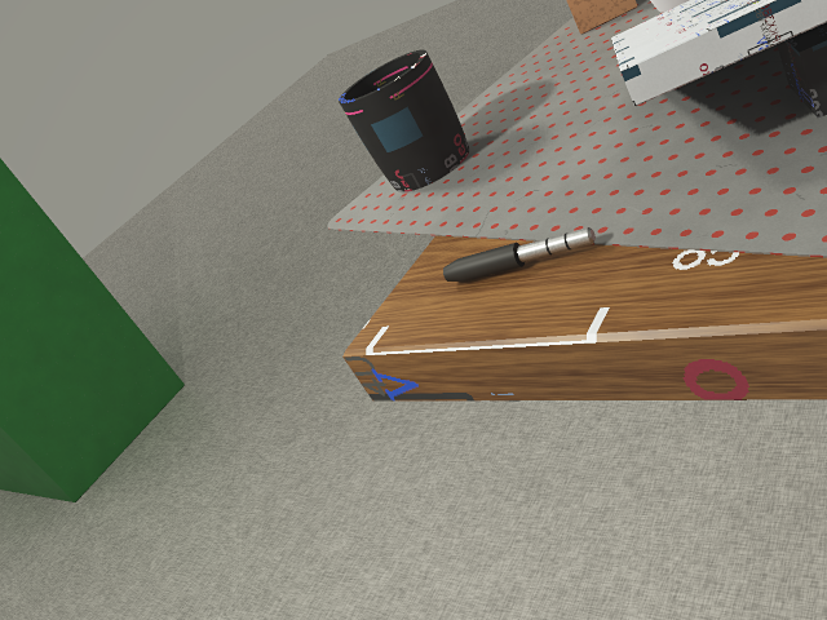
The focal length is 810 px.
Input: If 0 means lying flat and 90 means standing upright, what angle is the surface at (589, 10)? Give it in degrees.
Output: 90
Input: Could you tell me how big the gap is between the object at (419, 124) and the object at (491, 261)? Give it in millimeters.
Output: 117
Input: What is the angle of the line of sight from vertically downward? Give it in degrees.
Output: 64
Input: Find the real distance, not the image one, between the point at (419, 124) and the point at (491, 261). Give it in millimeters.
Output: 135
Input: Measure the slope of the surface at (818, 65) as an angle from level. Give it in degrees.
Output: 90
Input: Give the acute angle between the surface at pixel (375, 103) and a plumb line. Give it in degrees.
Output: 0
